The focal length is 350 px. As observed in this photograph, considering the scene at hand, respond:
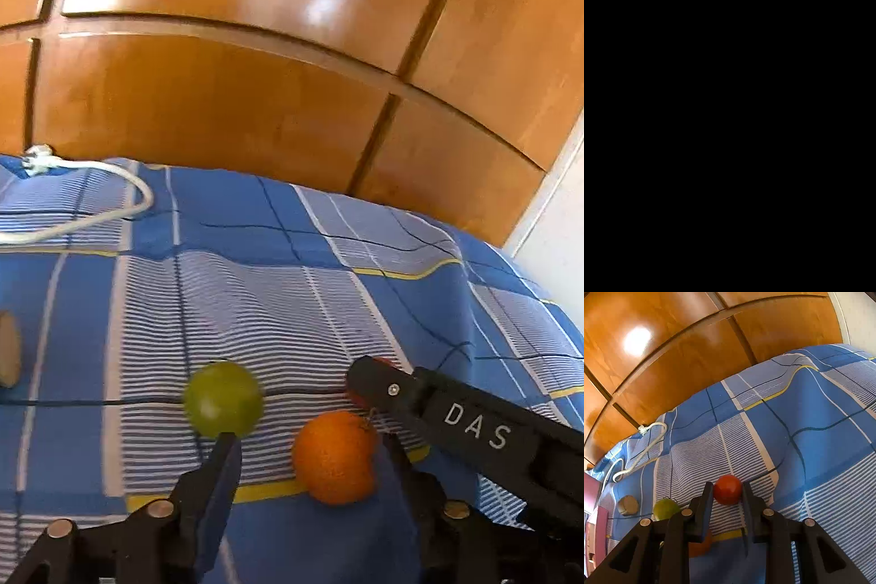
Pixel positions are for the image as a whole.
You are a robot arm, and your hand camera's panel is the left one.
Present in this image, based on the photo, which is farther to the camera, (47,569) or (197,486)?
(197,486)

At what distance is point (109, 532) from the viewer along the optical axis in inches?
2.49

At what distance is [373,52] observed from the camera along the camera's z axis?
32.3cm

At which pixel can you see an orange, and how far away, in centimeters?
(335,460), 11.7 centimeters

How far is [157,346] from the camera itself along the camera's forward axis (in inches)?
6.56

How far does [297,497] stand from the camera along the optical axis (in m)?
0.126

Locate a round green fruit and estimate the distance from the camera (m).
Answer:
[224,400], 0.128 m

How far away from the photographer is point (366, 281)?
27.8cm

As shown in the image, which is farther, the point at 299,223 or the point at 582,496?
the point at 299,223

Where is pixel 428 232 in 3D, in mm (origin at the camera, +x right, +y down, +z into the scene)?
(161, -75, 397)

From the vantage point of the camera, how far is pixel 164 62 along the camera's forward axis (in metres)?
0.275

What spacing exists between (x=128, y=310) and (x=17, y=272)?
0.259 ft

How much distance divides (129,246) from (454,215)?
491 mm

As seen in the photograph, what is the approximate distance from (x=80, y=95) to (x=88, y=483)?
34.2 centimetres

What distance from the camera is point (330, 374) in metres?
0.188

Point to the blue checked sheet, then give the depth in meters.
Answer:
(81, 454), 0.111 meters

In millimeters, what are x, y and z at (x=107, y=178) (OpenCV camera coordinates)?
(-158, -103, 263)

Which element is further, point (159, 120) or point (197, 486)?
point (159, 120)

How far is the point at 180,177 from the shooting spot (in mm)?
310

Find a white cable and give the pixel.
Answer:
[41,230]

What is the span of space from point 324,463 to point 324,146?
0.364 meters
